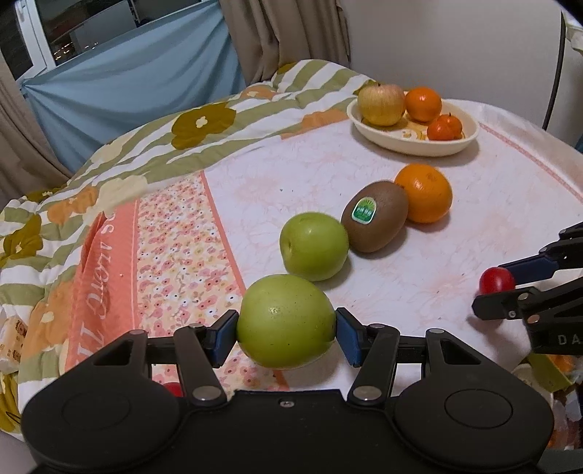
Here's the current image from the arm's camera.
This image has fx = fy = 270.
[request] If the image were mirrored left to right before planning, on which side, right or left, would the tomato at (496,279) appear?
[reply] left
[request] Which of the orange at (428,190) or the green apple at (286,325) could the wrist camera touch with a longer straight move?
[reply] the orange
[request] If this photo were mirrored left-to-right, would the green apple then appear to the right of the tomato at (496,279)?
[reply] yes
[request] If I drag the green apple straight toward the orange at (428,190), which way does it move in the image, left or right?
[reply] right
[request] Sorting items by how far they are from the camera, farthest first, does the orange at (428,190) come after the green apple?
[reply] no
